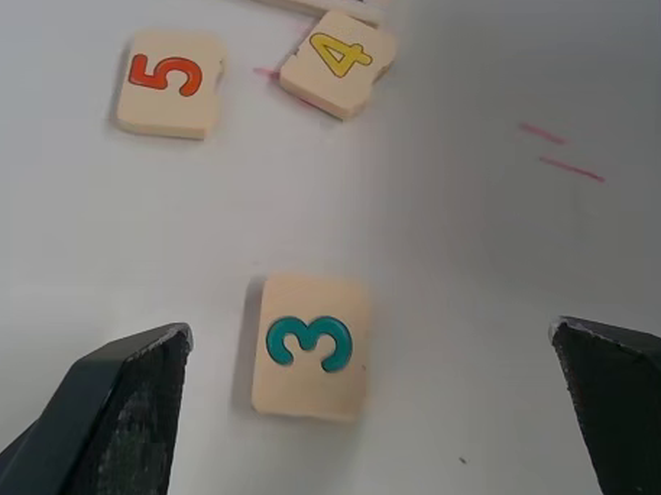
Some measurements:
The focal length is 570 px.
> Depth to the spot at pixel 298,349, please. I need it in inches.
The spot at pixel 298,349 sits about 5.6 inches away.
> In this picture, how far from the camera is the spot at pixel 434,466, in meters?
0.135 meters or so.
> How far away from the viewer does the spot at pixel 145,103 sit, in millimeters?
164 millimeters.
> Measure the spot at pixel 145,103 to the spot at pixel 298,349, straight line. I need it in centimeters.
I get 8.4 centimeters.
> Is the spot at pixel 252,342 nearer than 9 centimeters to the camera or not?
No
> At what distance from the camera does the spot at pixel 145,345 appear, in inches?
Roughly 3.3 inches.
